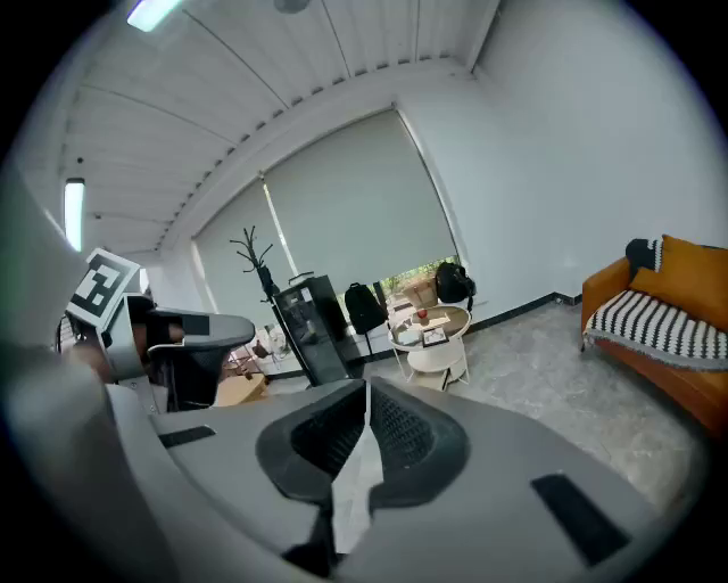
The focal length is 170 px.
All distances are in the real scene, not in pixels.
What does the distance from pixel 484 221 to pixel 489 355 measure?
3.998ft

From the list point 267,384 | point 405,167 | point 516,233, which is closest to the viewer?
point 516,233

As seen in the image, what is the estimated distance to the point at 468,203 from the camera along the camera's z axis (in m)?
1.360

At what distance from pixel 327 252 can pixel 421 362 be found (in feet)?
4.847

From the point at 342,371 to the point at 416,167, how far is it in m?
2.165

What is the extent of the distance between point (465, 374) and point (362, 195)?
6.339 feet

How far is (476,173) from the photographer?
127.2cm

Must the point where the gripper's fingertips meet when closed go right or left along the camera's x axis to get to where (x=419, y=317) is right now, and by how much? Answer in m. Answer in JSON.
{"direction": "right", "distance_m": 0.431}

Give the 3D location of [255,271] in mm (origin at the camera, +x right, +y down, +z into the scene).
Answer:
(-1504, -304, 2042)

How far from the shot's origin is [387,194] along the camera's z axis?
5.401 ft

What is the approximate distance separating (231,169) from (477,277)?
3151 mm

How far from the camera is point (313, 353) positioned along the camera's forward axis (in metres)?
1.468

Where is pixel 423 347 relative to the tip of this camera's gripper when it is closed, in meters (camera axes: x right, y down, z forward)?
(0.340, 0.268, 0.871)

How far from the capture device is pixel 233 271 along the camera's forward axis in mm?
2107

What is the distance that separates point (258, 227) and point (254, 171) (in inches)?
30.15

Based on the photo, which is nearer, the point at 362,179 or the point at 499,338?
the point at 499,338

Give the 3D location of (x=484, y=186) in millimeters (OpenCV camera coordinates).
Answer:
(1096, -1025, 1287)

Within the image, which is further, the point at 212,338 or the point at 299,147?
the point at 299,147

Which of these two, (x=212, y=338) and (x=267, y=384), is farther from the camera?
(x=267, y=384)

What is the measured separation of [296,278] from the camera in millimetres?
1417

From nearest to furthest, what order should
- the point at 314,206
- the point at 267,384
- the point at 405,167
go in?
1. the point at 405,167
2. the point at 314,206
3. the point at 267,384

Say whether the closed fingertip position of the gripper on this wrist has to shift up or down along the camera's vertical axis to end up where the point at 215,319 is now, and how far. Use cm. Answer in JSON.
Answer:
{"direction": "up", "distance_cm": 2.9}

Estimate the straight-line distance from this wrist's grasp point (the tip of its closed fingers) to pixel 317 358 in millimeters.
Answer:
1530

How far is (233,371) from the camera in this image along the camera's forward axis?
6.751 feet

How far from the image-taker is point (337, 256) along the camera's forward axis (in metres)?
1.876

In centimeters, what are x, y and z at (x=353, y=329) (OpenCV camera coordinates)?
(-16.3, 38.4, 183.7)

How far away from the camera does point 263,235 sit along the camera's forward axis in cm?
195.1
